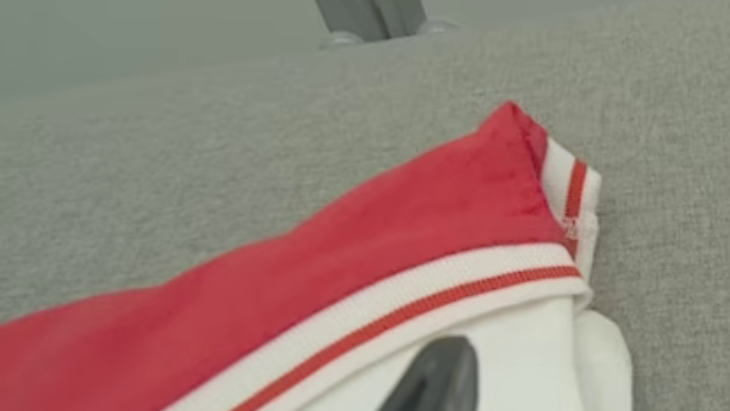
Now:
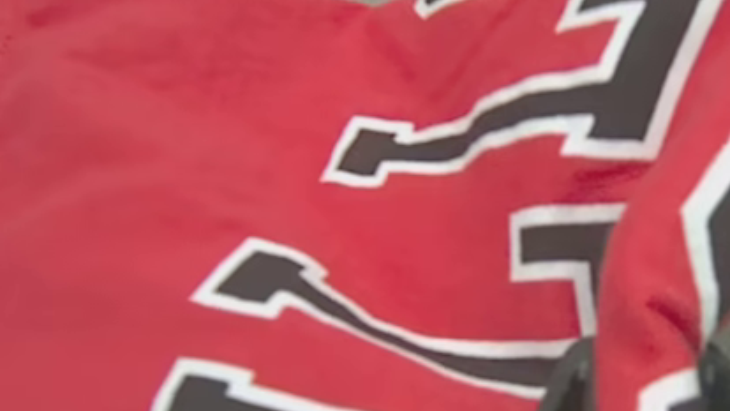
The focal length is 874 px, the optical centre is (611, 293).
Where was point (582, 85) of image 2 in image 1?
out of view
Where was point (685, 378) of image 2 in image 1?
out of view
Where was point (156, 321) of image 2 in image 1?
out of view
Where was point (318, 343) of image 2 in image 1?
out of view
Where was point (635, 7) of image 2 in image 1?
out of view
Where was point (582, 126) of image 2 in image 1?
out of view
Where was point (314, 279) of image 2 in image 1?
out of view
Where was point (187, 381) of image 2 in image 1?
out of view
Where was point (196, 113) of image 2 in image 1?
out of view
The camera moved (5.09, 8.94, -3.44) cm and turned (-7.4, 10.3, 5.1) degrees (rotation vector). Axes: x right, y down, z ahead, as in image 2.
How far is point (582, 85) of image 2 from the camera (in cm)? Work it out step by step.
Same point in image 1: out of view, so can't triangulate
Estimated depth ≈ 10.6 cm
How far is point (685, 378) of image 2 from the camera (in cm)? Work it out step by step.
Same point in image 1: out of view, so can't triangulate
Estimated depth ≈ 8.0 cm
